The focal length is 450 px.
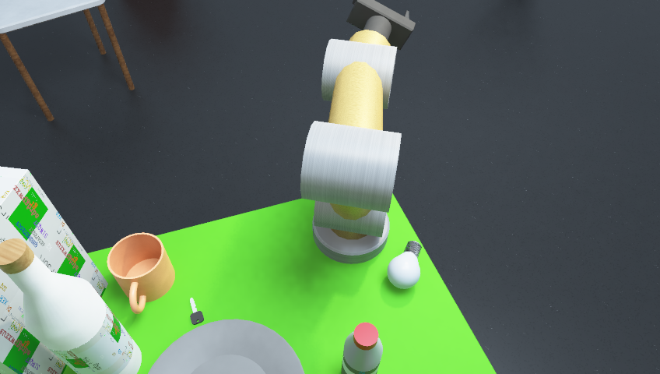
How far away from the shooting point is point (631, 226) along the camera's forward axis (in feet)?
5.69

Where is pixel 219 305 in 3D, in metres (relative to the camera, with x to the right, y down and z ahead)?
(-0.176, 0.189, 0.728)

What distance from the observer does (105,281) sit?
73.8cm

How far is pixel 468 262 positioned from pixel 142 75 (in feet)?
5.88

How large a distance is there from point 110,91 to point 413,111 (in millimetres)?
1462

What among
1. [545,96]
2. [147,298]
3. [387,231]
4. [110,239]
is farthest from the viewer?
[545,96]

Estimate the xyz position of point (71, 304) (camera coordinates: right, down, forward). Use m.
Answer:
(-0.284, 0.128, 0.499)

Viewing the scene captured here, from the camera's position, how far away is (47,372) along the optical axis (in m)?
0.62

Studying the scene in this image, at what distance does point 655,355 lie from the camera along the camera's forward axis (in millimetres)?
1409

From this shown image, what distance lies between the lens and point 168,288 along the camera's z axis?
739mm

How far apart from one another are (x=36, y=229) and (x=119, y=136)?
1561 mm

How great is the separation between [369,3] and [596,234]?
4.503 feet

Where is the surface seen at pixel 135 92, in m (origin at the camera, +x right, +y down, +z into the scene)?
(-0.944, -0.458, 2.202)

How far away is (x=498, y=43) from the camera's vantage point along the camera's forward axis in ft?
8.39

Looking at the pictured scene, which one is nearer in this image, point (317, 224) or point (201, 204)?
point (317, 224)

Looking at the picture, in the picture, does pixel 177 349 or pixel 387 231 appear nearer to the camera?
pixel 177 349

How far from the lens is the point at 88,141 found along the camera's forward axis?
1974 millimetres

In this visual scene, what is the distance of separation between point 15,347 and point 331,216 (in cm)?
44.4

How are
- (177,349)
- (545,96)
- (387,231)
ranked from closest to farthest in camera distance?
(177,349), (387,231), (545,96)

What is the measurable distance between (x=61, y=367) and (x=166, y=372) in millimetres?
151

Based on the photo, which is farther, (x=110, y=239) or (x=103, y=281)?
(x=110, y=239)

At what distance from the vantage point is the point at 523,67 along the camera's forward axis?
241.0cm

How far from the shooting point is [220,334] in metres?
0.68
